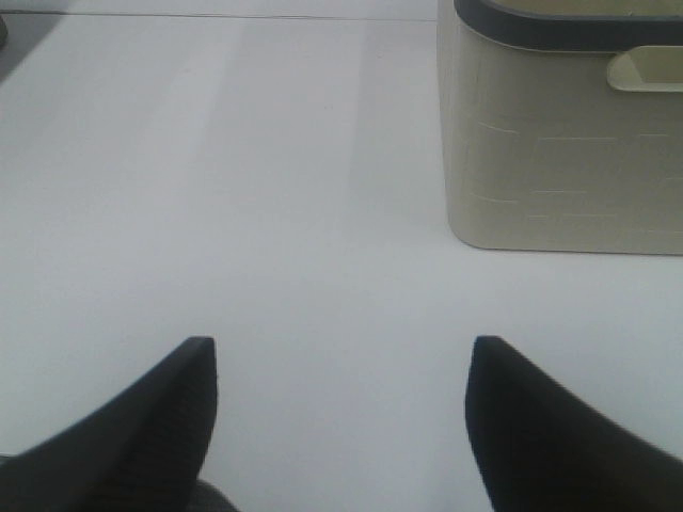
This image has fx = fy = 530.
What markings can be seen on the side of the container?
The side of the container has short, thin, light horizontal lines.

What distance is the spot at (472, 322) from the camera at? Use m. Digits only.
0.384

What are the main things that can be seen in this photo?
A beige container with a dark rim, a pale flat surface, and two dark gripper fingers are in view.

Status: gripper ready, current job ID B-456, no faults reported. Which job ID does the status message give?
The status message gives the job ID B-456.

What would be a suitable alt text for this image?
A robot gripper's two dark fingers over a pale surface, with a beige container at the upper right.

